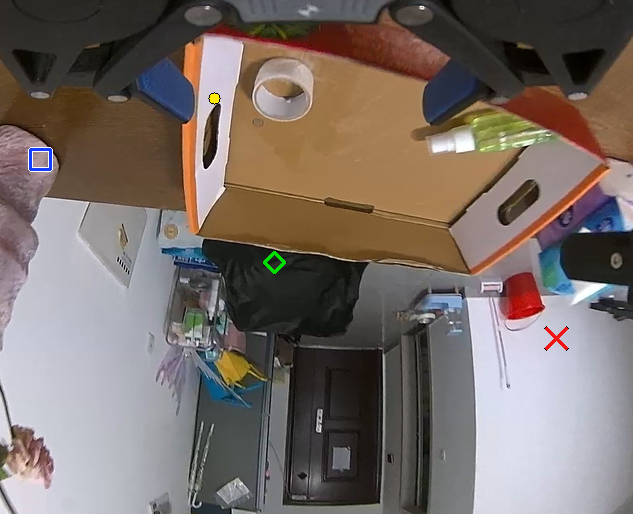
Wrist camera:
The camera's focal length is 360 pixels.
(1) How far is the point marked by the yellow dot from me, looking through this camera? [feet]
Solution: 0.8 feet
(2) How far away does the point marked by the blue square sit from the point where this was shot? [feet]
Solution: 1.0 feet
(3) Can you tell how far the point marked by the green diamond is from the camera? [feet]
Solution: 4.6 feet
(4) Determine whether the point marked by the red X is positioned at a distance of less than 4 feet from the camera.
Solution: no
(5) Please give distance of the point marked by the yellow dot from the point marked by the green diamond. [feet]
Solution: 3.9 feet
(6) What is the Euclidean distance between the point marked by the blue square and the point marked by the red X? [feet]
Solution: 10.8 feet
